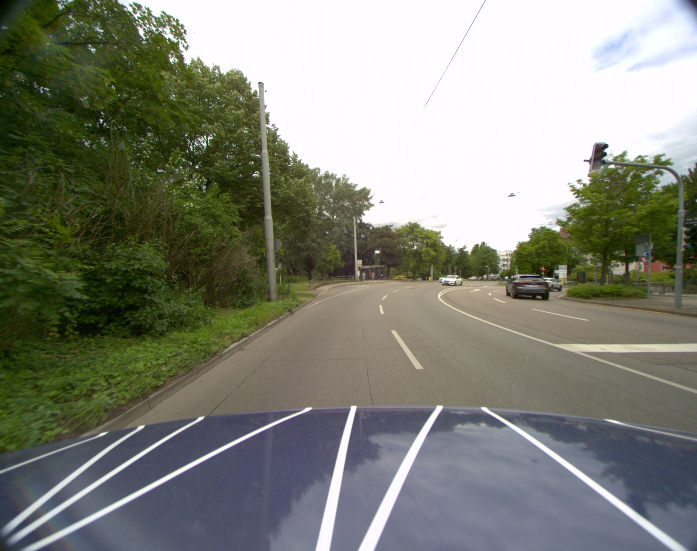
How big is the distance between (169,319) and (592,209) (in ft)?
68.7

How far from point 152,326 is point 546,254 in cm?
7224

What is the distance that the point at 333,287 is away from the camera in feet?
94.0

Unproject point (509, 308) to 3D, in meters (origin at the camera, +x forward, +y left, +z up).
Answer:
(12.38, -8.05, -1.62)

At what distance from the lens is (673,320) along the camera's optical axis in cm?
863

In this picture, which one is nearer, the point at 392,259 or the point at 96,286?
the point at 96,286

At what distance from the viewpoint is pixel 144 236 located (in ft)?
20.2

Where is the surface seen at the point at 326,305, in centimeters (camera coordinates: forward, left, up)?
(1412, 116, -168)

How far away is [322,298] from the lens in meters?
17.8

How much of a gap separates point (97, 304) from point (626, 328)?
1303 cm

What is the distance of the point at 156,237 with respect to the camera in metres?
6.10

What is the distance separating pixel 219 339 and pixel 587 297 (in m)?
19.5

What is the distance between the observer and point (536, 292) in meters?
15.1

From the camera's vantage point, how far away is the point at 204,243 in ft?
26.6

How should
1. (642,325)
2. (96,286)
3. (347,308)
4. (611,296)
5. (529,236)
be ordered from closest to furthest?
(96,286) → (642,325) → (347,308) → (611,296) → (529,236)

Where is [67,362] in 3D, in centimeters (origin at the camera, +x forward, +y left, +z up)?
(390, 418, -130)

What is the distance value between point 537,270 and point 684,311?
60421 mm

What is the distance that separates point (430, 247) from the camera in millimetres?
49465

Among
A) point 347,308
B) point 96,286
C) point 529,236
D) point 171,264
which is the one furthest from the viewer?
point 529,236

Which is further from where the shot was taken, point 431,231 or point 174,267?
point 431,231

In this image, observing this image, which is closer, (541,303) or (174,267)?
(174,267)

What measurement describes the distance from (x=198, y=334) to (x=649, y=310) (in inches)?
651

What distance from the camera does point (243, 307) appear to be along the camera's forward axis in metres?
10.0
